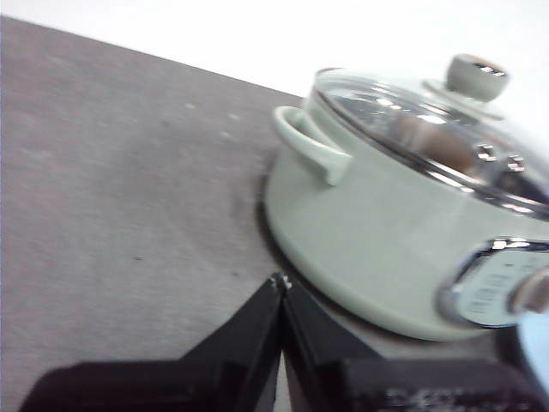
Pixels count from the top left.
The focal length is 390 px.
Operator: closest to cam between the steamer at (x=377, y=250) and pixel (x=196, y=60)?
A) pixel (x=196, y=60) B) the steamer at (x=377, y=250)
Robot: B
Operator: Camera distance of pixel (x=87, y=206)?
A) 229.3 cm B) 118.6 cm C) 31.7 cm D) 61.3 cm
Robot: C
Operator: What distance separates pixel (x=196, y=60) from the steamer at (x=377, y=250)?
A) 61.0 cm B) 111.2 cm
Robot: A
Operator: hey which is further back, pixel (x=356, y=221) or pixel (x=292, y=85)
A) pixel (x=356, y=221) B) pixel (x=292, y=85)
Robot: B
